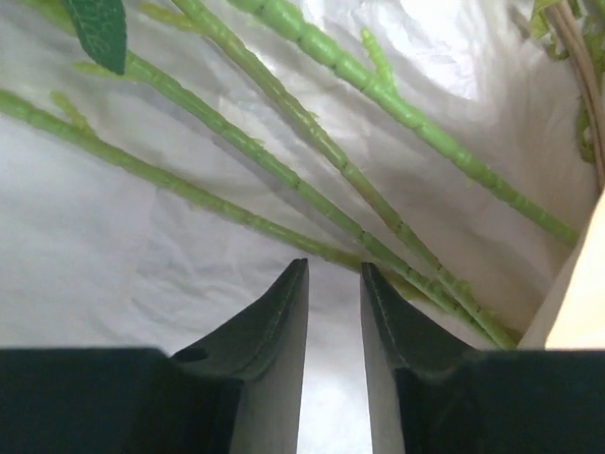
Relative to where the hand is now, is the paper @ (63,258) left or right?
left
